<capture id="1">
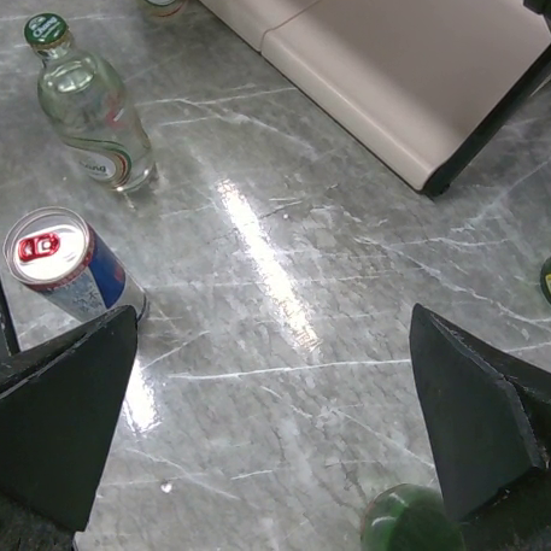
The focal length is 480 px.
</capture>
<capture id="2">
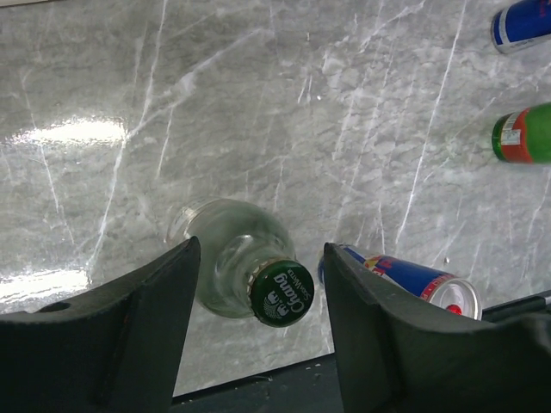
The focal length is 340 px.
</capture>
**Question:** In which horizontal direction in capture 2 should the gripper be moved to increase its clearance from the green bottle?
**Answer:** left

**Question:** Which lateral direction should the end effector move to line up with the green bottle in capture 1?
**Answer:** right

